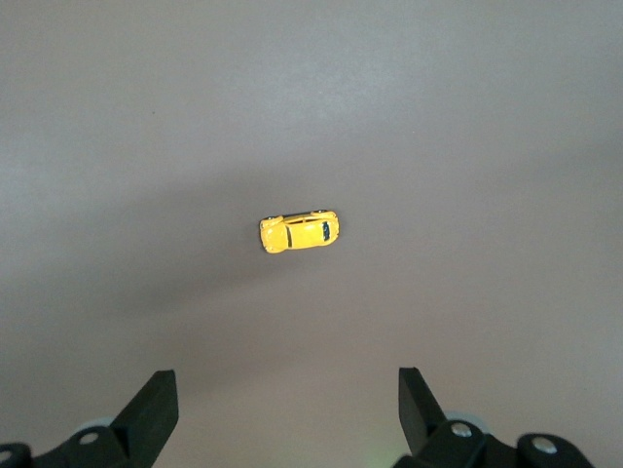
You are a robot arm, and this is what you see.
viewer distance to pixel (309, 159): 50.9 centimetres.
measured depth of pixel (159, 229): 51.3 centimetres.
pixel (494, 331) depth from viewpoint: 60.6 centimetres.
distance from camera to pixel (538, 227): 56.6 centimetres.
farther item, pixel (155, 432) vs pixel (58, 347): Pixel (58, 347).
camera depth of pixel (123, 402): 57.5 centimetres.
